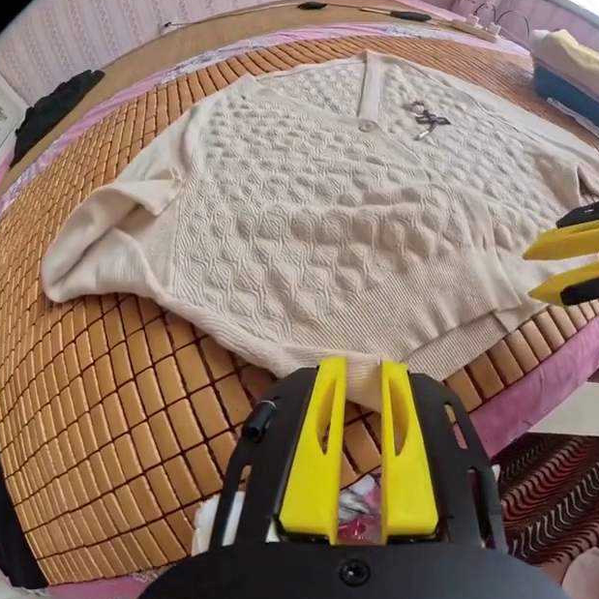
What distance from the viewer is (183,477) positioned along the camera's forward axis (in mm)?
189

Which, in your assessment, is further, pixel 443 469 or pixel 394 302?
pixel 394 302

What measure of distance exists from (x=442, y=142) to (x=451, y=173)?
0.225ft

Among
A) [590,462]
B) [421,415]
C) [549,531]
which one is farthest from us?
[590,462]

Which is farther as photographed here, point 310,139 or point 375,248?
point 310,139

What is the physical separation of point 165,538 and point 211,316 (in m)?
0.203

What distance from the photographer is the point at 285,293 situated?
0.771ft

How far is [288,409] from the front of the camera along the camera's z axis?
89 millimetres

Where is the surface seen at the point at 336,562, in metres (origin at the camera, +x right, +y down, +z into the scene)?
(0.004, 0.052, 0.037)

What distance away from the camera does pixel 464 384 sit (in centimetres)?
18.7

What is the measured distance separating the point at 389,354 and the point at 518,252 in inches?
7.26

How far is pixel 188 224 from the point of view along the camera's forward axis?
0.937ft

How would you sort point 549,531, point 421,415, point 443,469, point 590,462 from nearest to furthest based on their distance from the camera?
point 443,469 → point 421,415 → point 549,531 → point 590,462

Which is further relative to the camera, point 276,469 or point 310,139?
point 310,139

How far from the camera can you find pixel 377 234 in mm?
242

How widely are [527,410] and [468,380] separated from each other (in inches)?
3.29

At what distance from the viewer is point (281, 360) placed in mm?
210

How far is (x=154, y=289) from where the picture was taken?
9.63 inches

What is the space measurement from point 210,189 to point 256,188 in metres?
0.058

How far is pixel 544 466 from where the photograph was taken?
0.264m

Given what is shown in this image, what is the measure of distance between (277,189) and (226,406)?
0.721ft

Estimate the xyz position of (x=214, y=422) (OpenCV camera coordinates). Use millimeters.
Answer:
(-74, 95, 205)

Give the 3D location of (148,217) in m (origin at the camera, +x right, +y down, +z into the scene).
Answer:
(-0.180, -0.102, 0.301)
